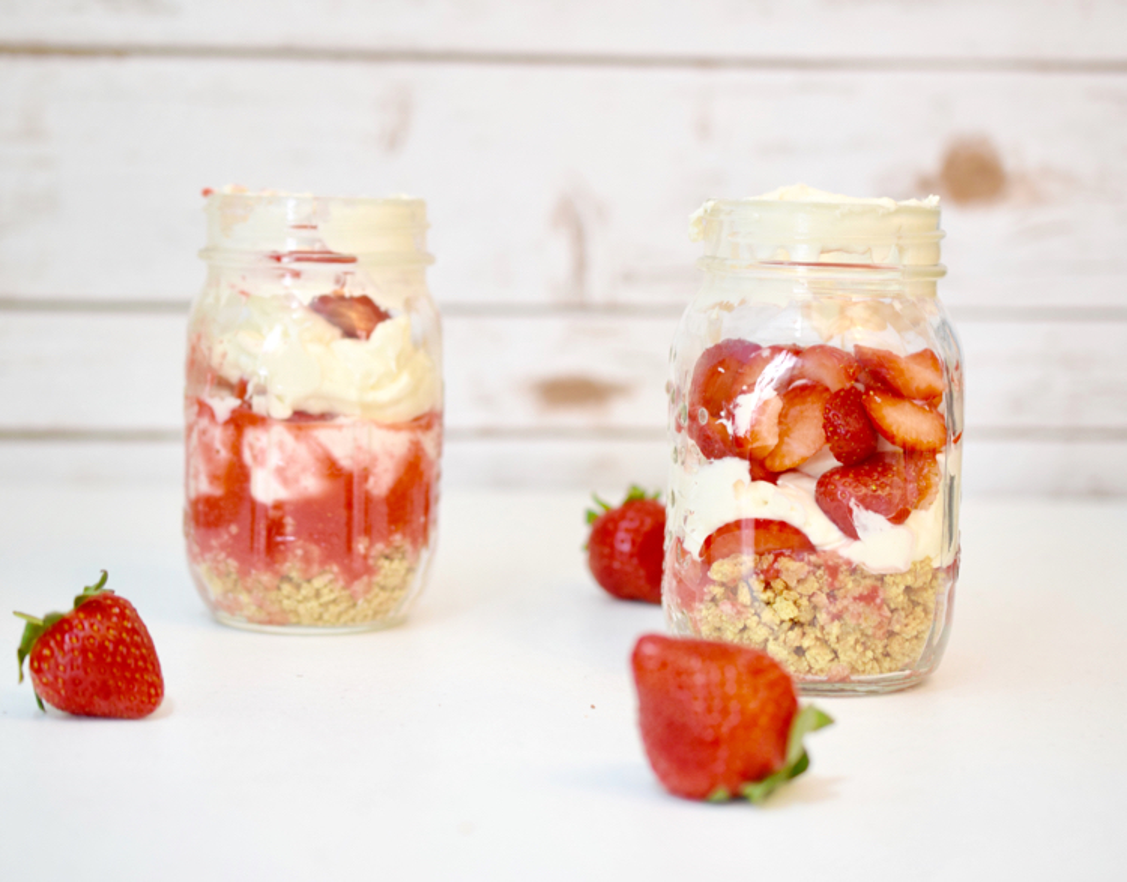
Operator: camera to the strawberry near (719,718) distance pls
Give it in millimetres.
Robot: around 430 millimeters
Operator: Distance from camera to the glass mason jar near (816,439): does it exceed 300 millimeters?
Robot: yep
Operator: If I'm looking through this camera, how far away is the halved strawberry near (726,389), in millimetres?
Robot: around 502 millimeters
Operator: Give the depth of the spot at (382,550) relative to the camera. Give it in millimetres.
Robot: around 565 millimeters
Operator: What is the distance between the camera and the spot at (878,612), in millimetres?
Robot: around 502 millimeters
